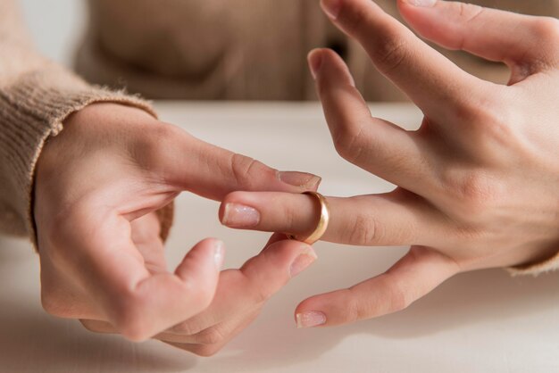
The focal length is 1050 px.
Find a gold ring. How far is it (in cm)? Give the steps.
Location: (321, 220)
Edges: (309, 244), (323, 196)
Apparent size = √((323 − 309)² + (244 − 196)²) = 50 px
Physical size ≈ 2.0 cm
Distance = focal length × physical size / apparent size = 1050 × 2.0 / 50 = 42.0 cm
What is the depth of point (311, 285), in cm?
49.4
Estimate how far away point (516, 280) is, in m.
0.503
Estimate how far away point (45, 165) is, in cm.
43.7
